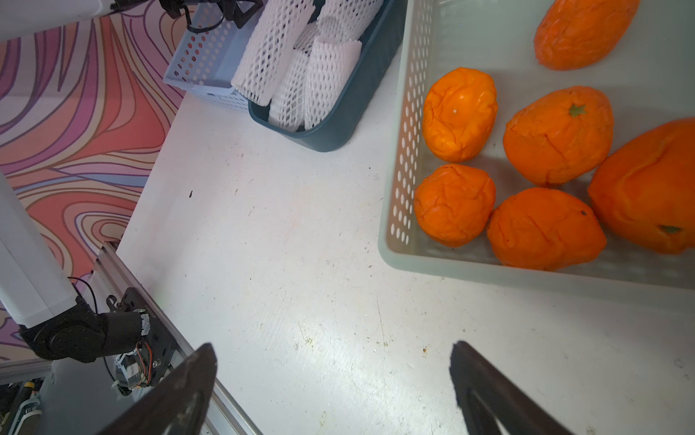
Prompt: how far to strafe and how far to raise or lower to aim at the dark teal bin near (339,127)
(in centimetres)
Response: Translate 0.2cm right and 4.6cm up.

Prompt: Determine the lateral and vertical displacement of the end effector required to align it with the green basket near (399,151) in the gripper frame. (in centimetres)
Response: Shift 5.3cm right and 4.2cm up.

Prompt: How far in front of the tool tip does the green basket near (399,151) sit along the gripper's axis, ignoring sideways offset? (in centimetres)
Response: 14.9cm or so.

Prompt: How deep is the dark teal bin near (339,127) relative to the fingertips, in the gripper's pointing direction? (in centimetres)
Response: I'd say 25.0cm.

